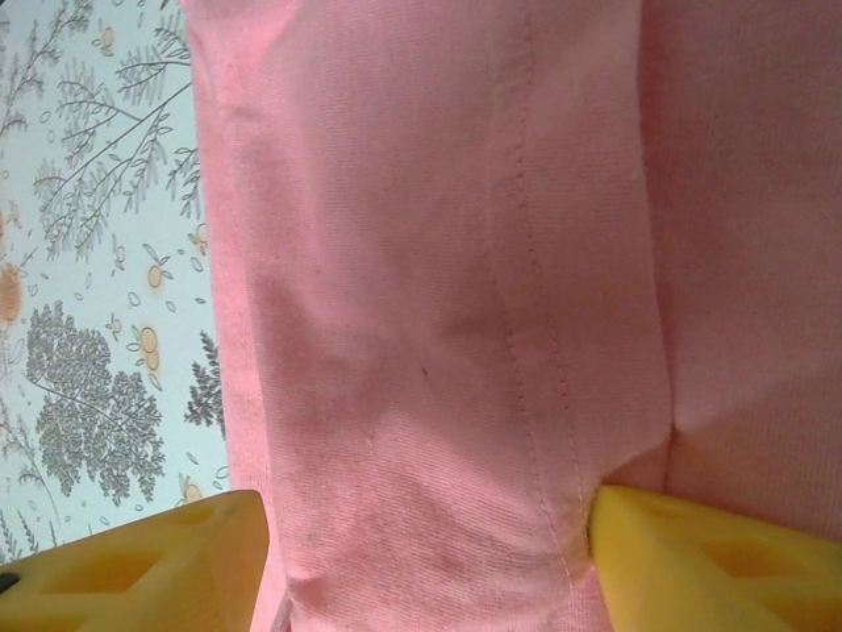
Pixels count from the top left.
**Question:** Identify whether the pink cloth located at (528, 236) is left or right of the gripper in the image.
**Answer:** Right, no doubt.

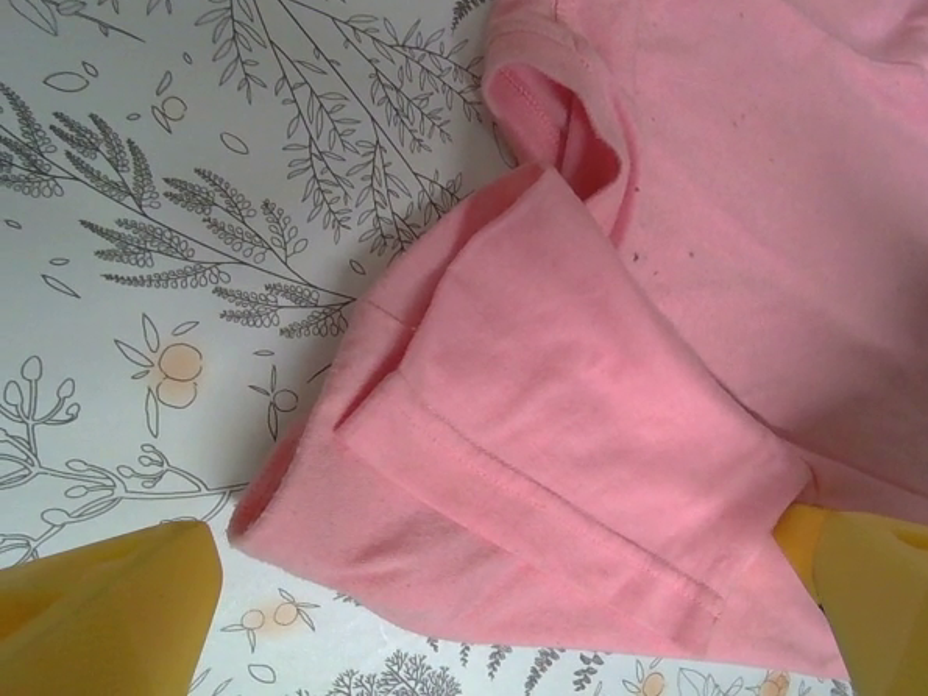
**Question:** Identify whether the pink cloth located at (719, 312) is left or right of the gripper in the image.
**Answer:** Right, no doubt.

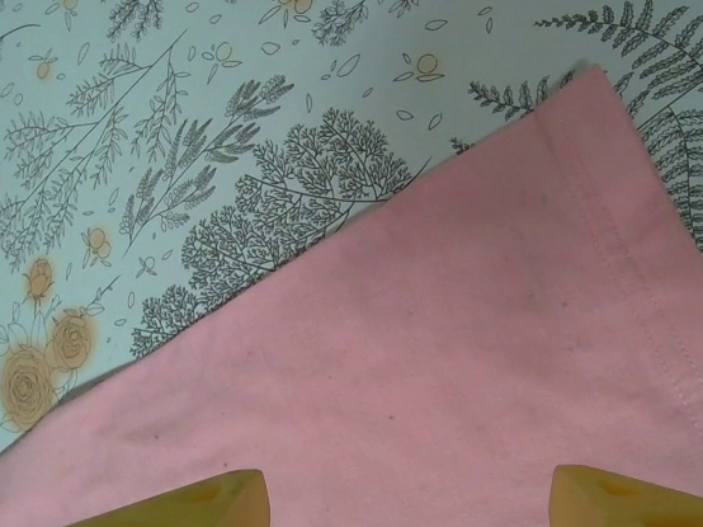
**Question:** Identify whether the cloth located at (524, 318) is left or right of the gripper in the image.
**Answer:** Right, no doubt.

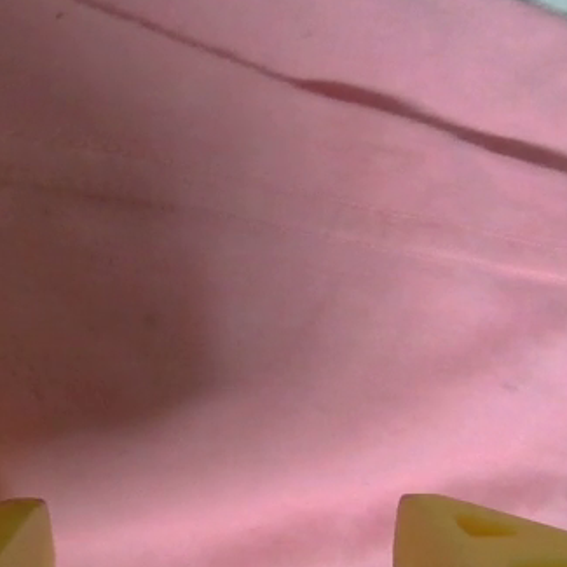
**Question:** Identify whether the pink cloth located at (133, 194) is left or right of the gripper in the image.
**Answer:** Left, no doubt.

